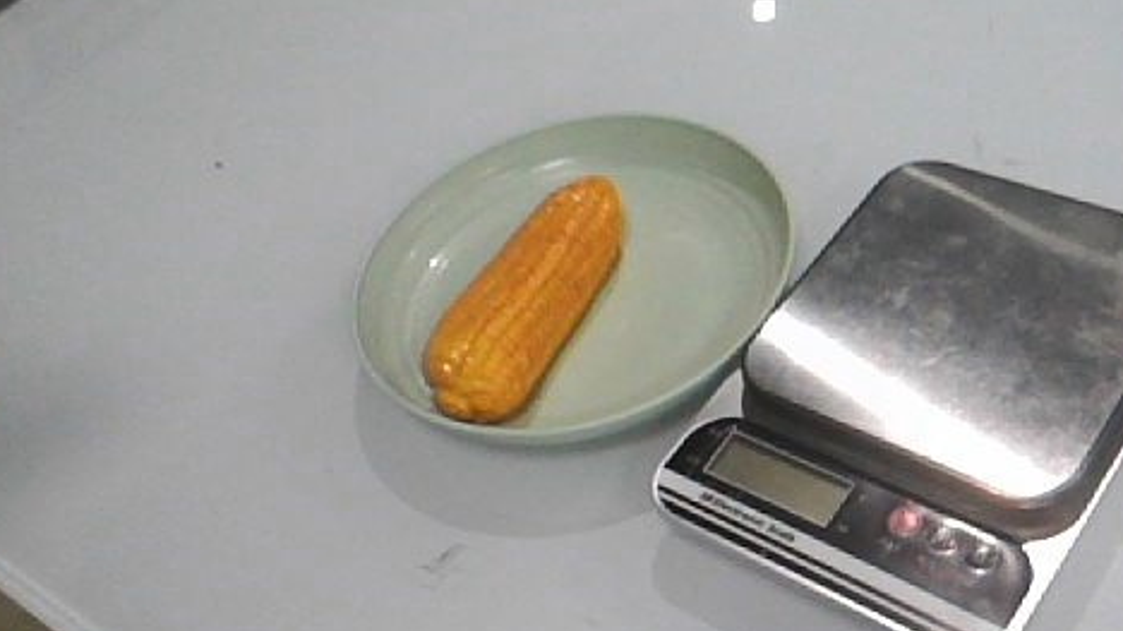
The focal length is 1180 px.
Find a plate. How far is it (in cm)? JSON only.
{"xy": [701, 269], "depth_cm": 53.0}
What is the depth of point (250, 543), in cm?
48.3
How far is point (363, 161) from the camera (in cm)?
64.1
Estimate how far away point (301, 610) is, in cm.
45.7
